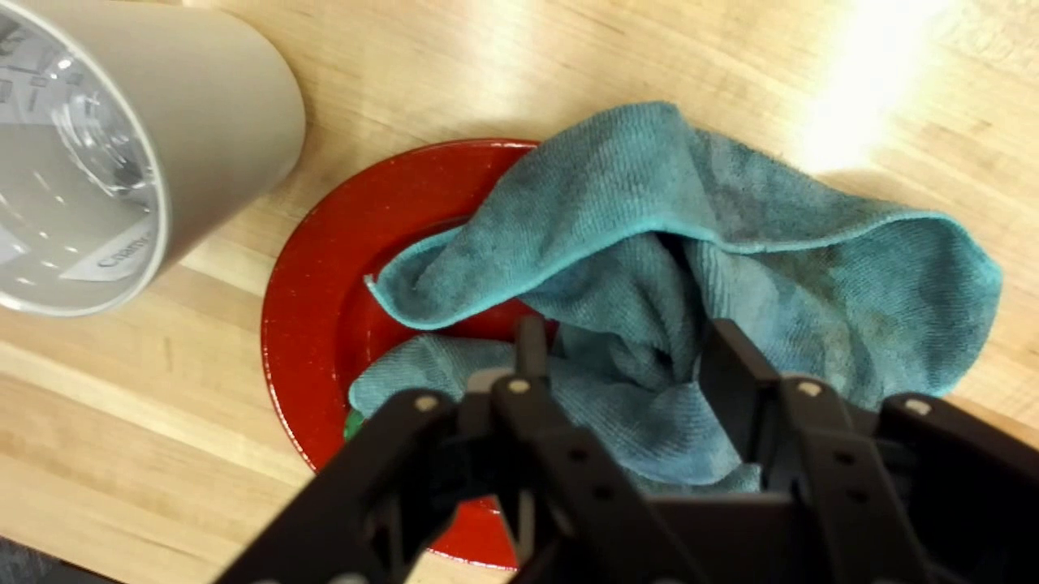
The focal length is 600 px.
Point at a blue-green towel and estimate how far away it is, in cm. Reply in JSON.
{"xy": [600, 186], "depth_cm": 20.3}
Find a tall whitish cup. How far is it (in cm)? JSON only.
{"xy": [235, 105], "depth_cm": 21.3}
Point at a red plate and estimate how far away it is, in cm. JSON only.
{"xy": [305, 283], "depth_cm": 29.5}
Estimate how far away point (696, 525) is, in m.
0.089
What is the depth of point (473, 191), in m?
0.267
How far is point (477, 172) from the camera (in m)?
0.259
